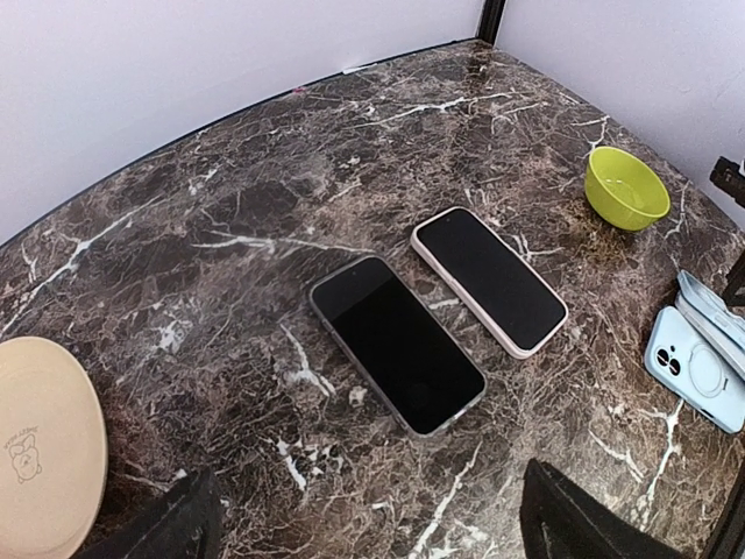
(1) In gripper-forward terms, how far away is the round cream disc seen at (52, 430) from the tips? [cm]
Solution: About 10.6 centimetres, forward only.
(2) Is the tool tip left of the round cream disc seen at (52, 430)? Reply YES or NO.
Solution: NO
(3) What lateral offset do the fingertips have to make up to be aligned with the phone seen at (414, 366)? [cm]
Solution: Around 3.5 centimetres to the right.
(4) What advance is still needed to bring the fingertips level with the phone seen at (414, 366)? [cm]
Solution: Looks like 17.7 centimetres.
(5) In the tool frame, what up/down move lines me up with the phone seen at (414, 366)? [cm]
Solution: The up/down move of the end effector in its own frame that lines it up with the phone seen at (414, 366) is 8.8 centimetres down.
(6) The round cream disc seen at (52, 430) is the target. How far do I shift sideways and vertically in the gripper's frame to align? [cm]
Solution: It's 25.4 centimetres to the left and 12.0 centimetres down in the gripper's frame.
